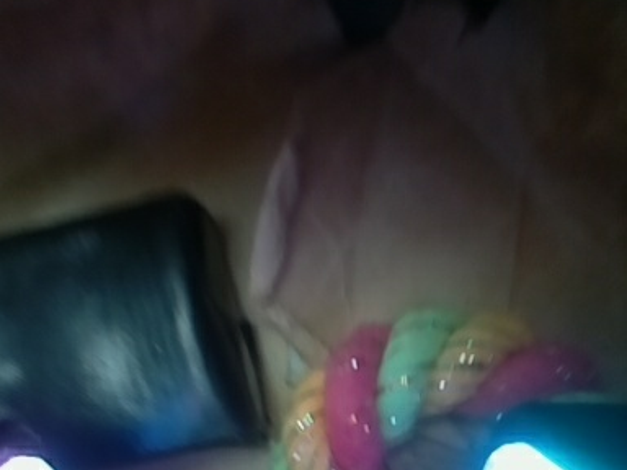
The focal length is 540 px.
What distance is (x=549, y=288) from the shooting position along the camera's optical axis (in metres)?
0.100

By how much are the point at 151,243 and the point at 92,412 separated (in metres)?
0.029

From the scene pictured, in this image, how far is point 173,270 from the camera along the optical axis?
0.088m

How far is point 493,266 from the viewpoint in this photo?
4.02 inches

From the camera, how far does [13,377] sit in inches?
3.22

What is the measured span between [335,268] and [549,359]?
0.039 meters

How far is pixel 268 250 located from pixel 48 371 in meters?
0.045

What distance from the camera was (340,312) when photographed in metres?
0.100

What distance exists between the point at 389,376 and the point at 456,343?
0.012 meters

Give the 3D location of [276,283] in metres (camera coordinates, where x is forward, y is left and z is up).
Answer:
(0.101, 0.007, -0.009)

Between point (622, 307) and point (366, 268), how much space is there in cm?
4.8

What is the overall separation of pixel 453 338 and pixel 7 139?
0.306 ft

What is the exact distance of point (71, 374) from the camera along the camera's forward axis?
8.3 centimetres

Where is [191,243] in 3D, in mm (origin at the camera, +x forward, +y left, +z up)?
(89, 20, -1)

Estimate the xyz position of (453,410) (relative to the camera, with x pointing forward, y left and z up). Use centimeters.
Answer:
(8.9, -2.3, -2.9)

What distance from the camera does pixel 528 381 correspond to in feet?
0.290

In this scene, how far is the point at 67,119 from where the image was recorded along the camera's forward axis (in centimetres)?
10.5

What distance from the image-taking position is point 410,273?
102 mm
